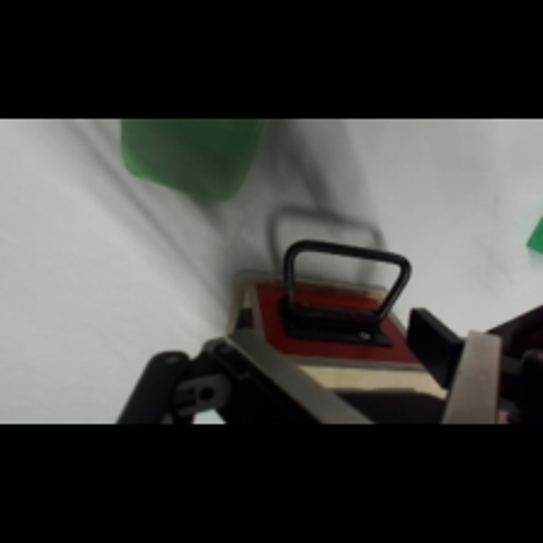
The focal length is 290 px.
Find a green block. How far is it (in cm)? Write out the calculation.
Position in the image: (204, 158)
Edges: (124, 159), (250, 159)
Span in pixels = 250 - 124 = 126 px
Real span ≈ 8.3 cm
Depth = focal length · real span / span in pixels = 290 · 8.3 / 126 = 19.1 cm
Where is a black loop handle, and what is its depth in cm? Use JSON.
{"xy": [376, 318], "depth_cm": 23.8}
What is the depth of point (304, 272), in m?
0.275
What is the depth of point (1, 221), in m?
0.218
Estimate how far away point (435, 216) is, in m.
0.263
